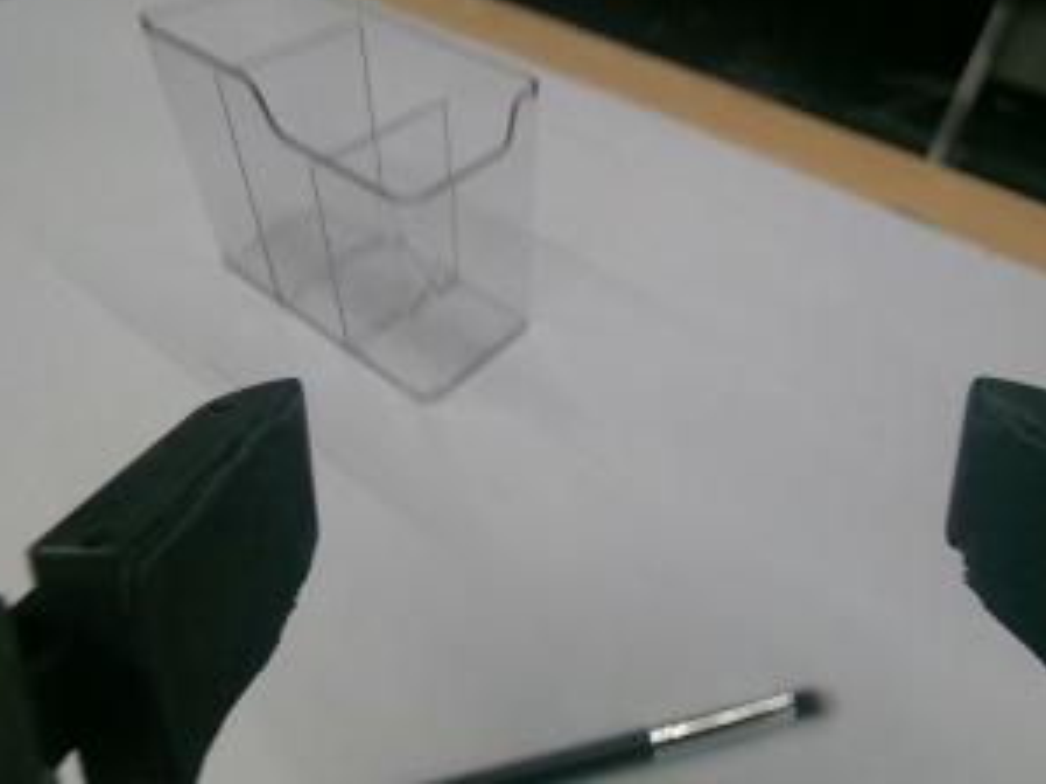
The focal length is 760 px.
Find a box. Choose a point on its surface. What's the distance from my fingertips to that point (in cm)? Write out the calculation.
Where the fingertips would meet: pixel (622, 407), depth ≈ 11.2 cm
Box: pixel (348, 169), depth ≈ 22.3 cm
Ahead = object depth - fingertip depth = 22.3 - 11.2 = 11.1 cm
Right of the fingertips ≈ -7.2 cm
Down from the fingertips ≈ -6.3 cm
Distance = √(ahead² + right² + down²) = √(11.1² + (-7.2)² + (-6.3)²) = 14.7 cm
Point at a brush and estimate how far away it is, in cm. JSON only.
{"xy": [645, 743], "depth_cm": 19.7}
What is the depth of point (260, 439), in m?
0.076
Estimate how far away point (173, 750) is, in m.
0.061
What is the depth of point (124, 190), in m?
0.359
